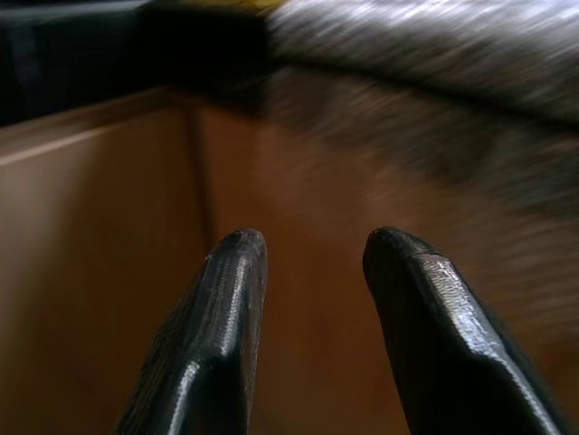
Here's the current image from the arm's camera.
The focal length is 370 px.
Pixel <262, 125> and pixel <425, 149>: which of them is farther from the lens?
pixel <262, 125>
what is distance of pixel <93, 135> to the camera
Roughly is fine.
About 41 cm.
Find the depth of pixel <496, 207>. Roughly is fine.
Looks like 22 cm.
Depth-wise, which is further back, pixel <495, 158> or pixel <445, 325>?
Pixel <495, 158> is more distant.
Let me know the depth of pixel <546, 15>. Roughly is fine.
The depth is 20 cm.
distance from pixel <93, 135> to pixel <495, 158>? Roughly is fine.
Looks like 41 cm.
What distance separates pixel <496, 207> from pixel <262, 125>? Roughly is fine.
It's about 22 cm.
